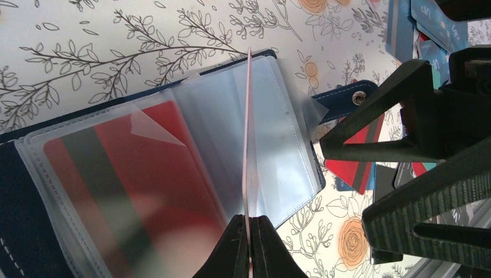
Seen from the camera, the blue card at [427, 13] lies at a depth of 30.1cm.
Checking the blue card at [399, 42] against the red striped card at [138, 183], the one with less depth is the red striped card.
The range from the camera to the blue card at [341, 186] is 19.6cm.
